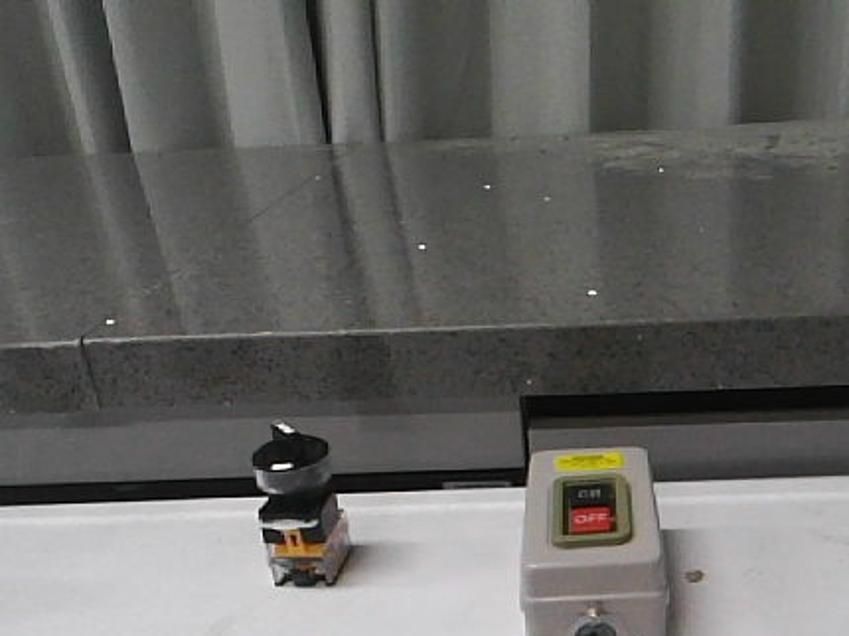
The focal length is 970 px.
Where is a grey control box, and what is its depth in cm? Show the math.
Location: (593, 554)
Edges: (523, 554), (663, 551)
Apparent size = sqrt((663 - 523)**2 + (554 - 551)**2) = 140 px
Physical size ~ 5.5 cm
Distance from the camera = focal length * physical size / apparent size = 970 * 5.5 / 140 = 38.1 cm
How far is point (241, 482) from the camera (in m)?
0.553
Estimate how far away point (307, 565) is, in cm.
45.5
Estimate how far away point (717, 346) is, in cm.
48.5
